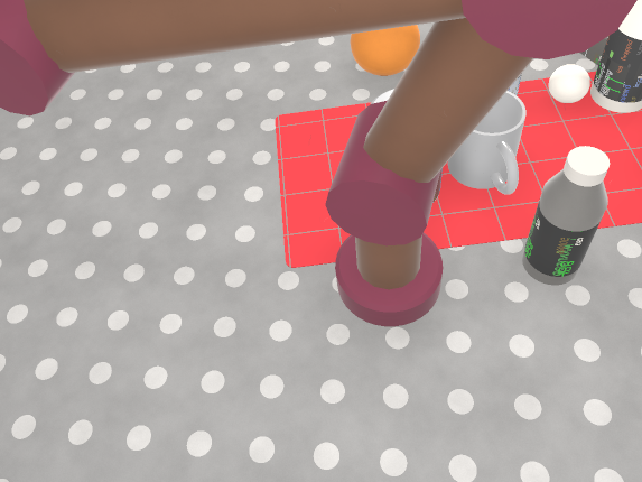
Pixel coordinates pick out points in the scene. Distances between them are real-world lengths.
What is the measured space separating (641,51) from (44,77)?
1.828 ft

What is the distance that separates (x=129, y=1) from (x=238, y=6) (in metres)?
0.069

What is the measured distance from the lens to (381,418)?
1.690 ft

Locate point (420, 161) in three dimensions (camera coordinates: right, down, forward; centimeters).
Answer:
(6.4, -5.1, 39.6)

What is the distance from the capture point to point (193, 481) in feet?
1.638

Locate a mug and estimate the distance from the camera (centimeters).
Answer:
(492,149), 59.0 centimeters

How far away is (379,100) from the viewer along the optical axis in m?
0.571

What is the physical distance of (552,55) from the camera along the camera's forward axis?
0.289 metres

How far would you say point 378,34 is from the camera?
693 millimetres

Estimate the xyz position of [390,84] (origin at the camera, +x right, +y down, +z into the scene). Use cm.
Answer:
(8.5, -19.1, 74.4)

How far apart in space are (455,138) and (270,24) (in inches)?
5.25

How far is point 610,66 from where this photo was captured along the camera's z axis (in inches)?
25.61

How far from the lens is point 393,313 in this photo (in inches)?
21.07

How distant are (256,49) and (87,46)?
0.470 metres

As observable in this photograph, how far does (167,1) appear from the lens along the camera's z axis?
0.330 metres
